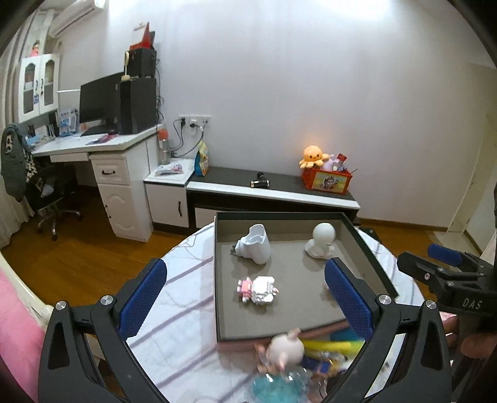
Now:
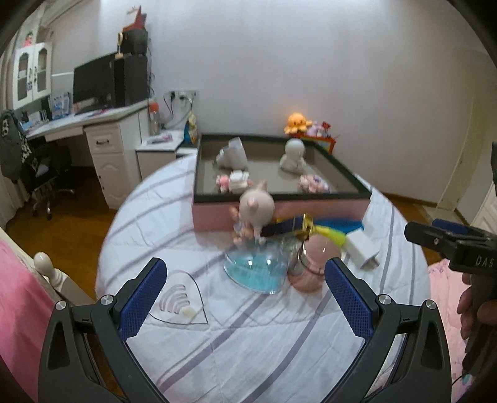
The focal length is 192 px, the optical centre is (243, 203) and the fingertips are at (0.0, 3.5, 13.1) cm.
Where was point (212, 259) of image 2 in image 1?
[237, 384]
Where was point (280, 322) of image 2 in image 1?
out of view
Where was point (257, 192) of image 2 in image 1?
[288, 342]
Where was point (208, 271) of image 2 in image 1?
[234, 395]
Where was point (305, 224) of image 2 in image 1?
[330, 369]
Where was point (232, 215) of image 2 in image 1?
[258, 352]
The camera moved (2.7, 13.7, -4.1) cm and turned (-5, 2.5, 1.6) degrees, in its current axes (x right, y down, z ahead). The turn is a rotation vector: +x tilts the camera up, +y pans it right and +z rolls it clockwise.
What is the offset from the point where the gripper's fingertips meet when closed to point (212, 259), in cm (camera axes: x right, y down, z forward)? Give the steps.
Match in image 1: (237, 384)
Lens distortion: too large to triangulate
Depth ≈ 21.0 cm
Right of the camera ≈ -3.6 cm
Down from the camera ≈ 6.4 cm
From the fingertips = (right, down, depth) - fingertips = (-3.6, 6.4, 21.0) - (0.0, 3.5, 13.1) = (-3.6, 2.9, 7.9) cm
Between the fingers? no
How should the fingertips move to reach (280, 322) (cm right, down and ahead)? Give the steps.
Match in image 1: out of view, so can't triangulate
Depth ≈ 15.6 cm
Right of the camera ≈ 3.5 cm
Down from the camera ≈ 11.4 cm
From the fingertips = (right, down, depth) - fingertips = (3.5, 11.4, 15.6) - (0.0, 3.5, 13.1) = (3.5, 7.9, 2.5) cm
Between the fingers? no
